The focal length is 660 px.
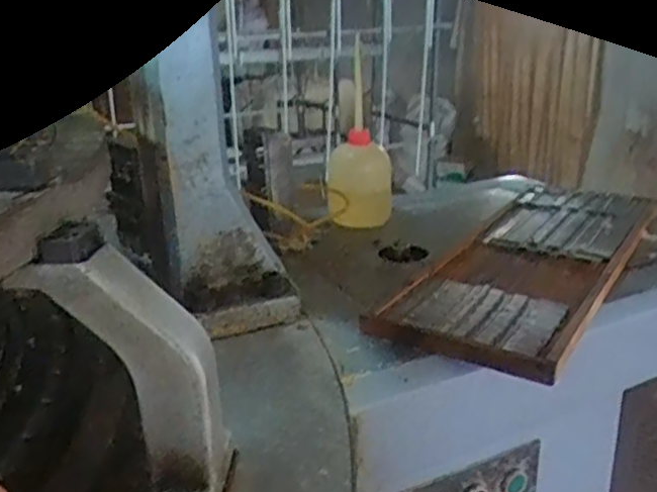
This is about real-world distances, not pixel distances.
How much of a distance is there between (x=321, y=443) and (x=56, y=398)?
0.664 feet

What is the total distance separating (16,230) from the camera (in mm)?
320

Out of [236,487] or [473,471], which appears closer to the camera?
[236,487]

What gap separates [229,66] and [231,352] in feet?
7.45

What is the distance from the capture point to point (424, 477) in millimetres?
586

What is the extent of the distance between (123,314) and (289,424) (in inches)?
6.67

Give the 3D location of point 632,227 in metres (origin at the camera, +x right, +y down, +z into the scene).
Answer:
(0.360, -0.022, 0.787)

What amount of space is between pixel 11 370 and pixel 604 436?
0.59m

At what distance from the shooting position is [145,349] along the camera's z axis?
0.35 metres

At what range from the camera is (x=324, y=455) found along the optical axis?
1.412 feet

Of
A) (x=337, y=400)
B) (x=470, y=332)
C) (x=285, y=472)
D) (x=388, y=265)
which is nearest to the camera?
(x=285, y=472)

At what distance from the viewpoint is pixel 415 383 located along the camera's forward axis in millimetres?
543

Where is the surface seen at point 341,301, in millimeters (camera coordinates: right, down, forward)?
(12, 55, 657)

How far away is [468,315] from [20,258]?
0.39 metres

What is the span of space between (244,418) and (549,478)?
419 mm

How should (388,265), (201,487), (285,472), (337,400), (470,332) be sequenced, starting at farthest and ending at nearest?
(388,265) → (470,332) → (337,400) → (285,472) → (201,487)

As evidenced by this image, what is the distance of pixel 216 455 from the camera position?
39.1 centimetres

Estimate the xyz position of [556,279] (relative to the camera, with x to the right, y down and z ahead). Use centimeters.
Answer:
(23.7, 3.5, 69.0)

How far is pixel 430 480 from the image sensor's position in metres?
0.59

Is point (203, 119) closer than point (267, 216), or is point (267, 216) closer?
point (203, 119)

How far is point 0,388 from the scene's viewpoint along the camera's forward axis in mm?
494

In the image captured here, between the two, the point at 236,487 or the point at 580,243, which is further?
the point at 580,243

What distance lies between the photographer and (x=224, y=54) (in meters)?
2.69
